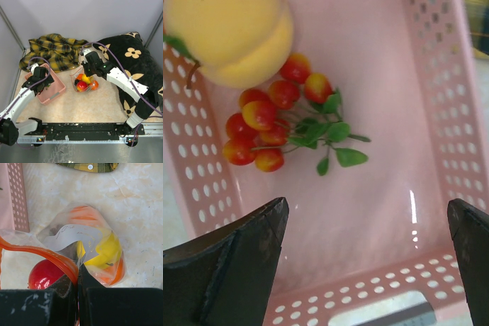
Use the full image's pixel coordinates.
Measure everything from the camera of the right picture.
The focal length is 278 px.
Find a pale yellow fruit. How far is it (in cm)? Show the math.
Location: (235, 35)
Edges: (183, 44), (291, 44)
Apparent span = 291 - 183 = 108 px
Actual span: about 6.8 cm
Distance = focal length * actual span / apparent span = 278 * 6.8 / 108 = 17.5 cm
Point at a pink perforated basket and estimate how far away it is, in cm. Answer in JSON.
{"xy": [377, 177], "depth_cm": 26.9}
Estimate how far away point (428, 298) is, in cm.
21.4
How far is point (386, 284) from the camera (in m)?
0.25
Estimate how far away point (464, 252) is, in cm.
12.6
